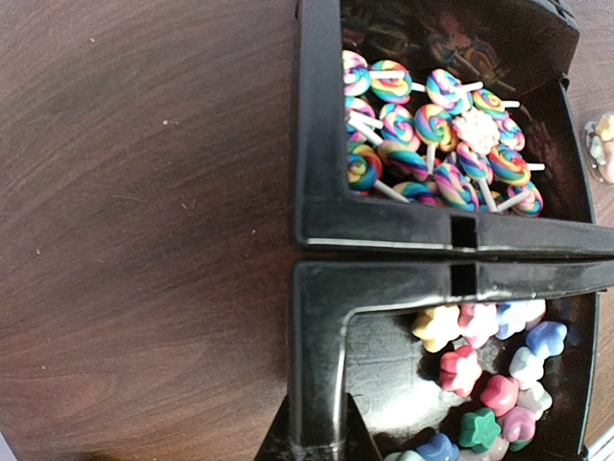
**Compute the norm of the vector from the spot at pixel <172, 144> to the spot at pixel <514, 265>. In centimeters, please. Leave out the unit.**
18.8

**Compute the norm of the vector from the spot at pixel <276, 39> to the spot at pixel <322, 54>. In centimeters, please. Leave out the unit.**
15.0

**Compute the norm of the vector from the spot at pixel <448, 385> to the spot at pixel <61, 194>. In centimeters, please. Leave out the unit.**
25.7

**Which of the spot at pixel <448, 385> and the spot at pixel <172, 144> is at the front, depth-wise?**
spot at pixel <448, 385>

